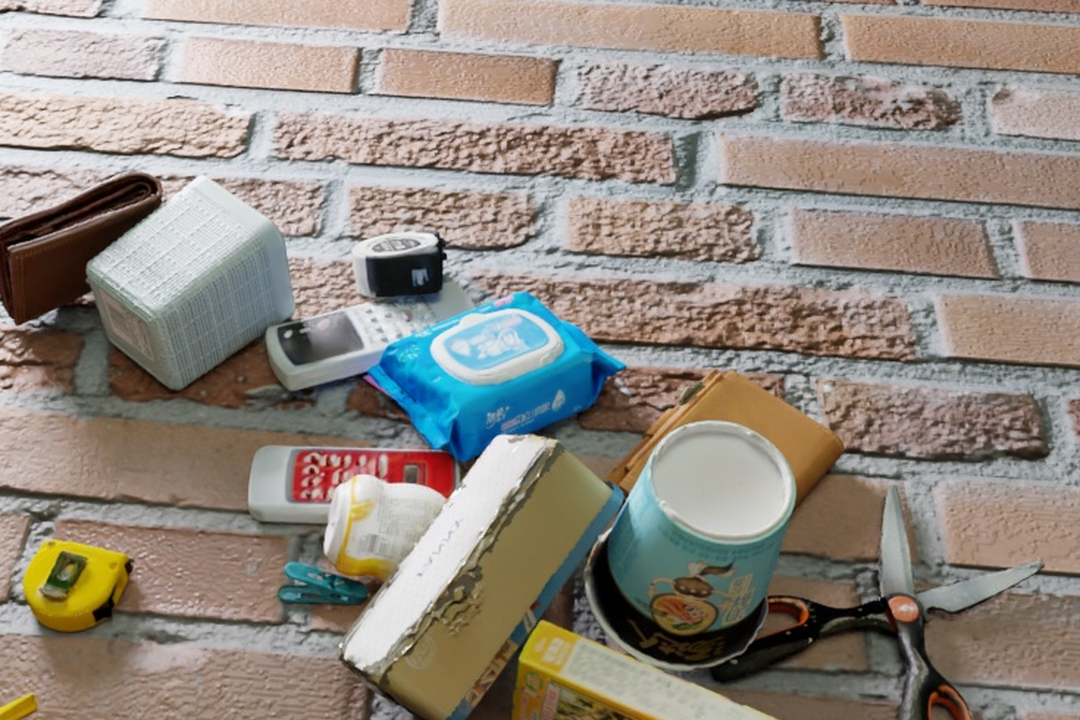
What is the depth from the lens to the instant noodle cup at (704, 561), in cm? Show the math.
Opposite edges: (756, 430), (639, 660)
Actual size parallel to the image plane ≈ 14.4 cm
Size in the image = √((756 − 639)² + (660 − 430)²) = 258 px
Focal length ≈ 1350 px
Depth = focal length × actual size ÷ size in the image = 1350 × 14.4 ÷ 258 = 75.3 cm
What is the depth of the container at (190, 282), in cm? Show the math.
Opposite edges: (114, 345), (273, 223)
Actual size parallel to the image plane ≈ 13.9 cm
Size in the image = √((273 − 114)² + (345 − 223)²) = 200 px
Depth = focal length × actual size ÷ size in the image = 1350 × 13.9 ÷ 200 = 93.8 cm
